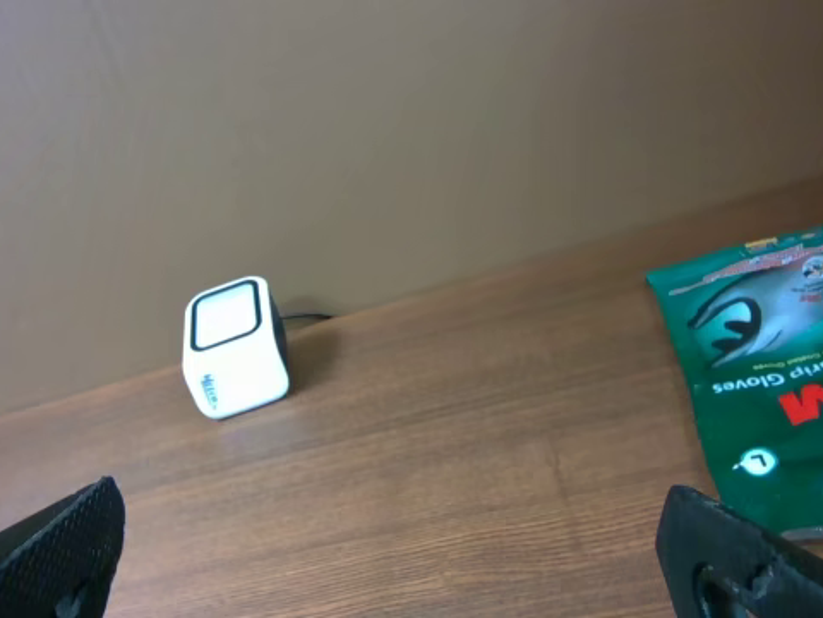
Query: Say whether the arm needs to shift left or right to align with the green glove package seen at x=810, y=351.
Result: right
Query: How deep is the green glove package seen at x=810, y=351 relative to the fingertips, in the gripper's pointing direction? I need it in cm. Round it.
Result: 23
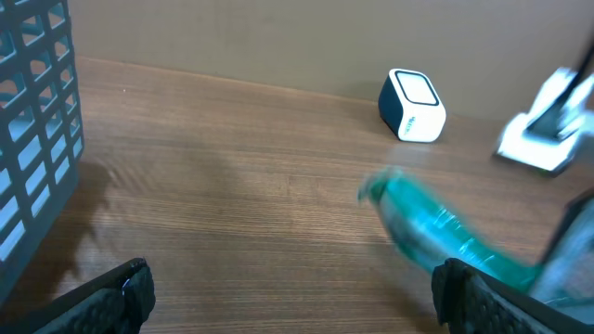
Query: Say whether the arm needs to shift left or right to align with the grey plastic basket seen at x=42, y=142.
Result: left
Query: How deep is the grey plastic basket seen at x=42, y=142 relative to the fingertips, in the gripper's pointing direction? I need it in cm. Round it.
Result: 14
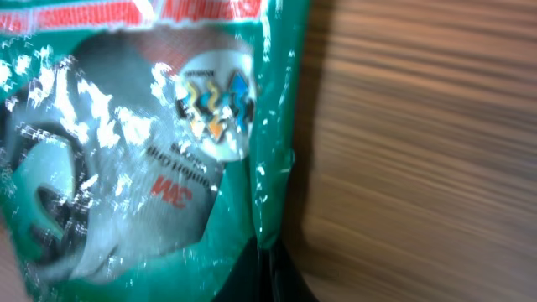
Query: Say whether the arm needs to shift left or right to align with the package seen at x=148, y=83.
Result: left
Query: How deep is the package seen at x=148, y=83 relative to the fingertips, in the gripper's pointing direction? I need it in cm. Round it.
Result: 3
